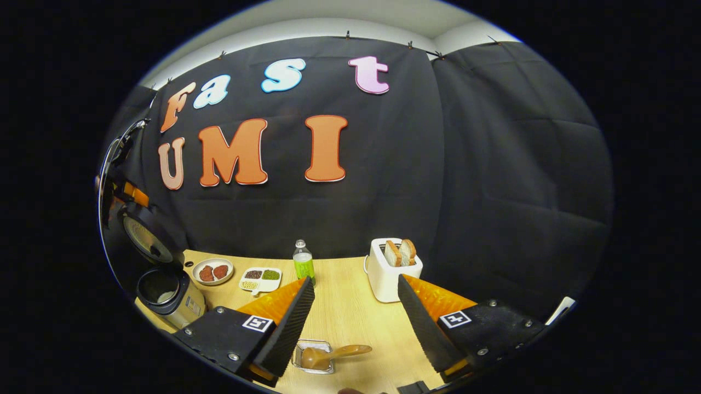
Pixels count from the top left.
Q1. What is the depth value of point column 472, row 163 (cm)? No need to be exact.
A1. 63 cm

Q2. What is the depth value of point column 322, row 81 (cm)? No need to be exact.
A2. 60 cm

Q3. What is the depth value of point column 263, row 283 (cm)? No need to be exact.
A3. 50 cm

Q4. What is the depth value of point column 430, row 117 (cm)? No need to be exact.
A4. 72 cm

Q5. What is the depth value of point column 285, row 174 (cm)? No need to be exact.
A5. 67 cm

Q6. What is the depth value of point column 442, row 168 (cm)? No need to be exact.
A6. 78 cm

